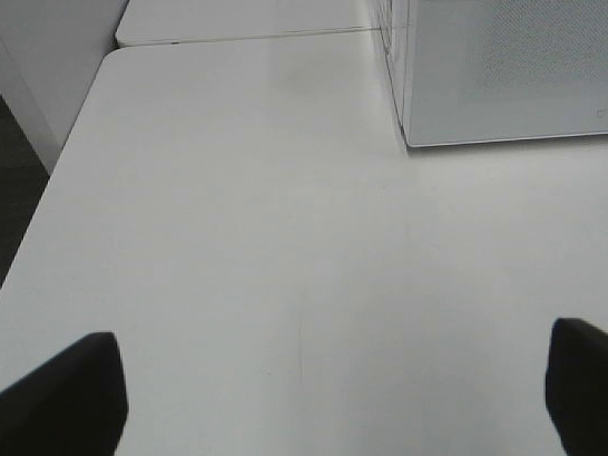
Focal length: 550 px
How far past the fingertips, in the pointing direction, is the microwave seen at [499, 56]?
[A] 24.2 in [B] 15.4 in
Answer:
B
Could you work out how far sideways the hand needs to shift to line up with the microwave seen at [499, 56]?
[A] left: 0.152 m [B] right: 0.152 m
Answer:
B
